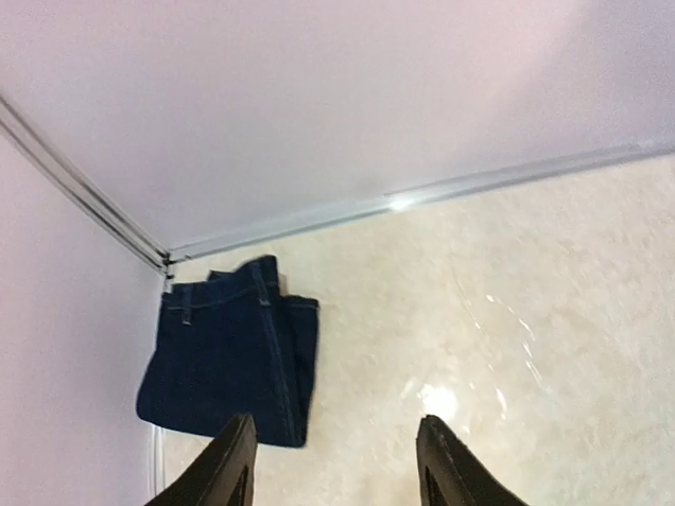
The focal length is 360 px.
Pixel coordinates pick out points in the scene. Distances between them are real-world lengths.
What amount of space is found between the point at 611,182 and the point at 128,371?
80.4 centimetres

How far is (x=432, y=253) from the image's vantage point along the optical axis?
0.465 meters

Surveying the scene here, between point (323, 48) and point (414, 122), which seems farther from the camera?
point (414, 122)

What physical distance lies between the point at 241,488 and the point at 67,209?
1.668ft

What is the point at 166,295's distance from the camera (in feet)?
1.615

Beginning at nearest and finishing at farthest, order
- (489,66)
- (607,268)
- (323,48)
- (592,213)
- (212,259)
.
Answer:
(323,48) → (489,66) → (607,268) → (592,213) → (212,259)

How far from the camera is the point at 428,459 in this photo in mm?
83

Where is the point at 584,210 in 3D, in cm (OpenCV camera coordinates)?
(35.5, -6.0, 43.5)

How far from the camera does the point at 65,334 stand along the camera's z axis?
372 mm

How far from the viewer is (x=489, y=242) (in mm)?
452

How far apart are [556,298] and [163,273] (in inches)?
24.79

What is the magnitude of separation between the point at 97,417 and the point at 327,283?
0.377 metres

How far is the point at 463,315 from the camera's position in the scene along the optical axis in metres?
0.414

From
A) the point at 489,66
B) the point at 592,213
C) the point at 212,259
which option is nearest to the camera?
the point at 489,66

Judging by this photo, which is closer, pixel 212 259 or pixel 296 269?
pixel 296 269

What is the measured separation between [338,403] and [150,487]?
0.307 meters

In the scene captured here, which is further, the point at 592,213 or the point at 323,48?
the point at 592,213

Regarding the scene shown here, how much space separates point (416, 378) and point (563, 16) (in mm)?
452

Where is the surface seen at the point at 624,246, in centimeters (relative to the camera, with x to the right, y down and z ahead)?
(39.8, -0.7, 39.1)

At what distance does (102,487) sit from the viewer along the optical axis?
1.116 ft

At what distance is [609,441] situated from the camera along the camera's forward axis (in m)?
0.288

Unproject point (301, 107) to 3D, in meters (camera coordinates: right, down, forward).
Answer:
(-0.041, -0.167, 0.392)

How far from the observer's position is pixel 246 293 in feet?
1.424
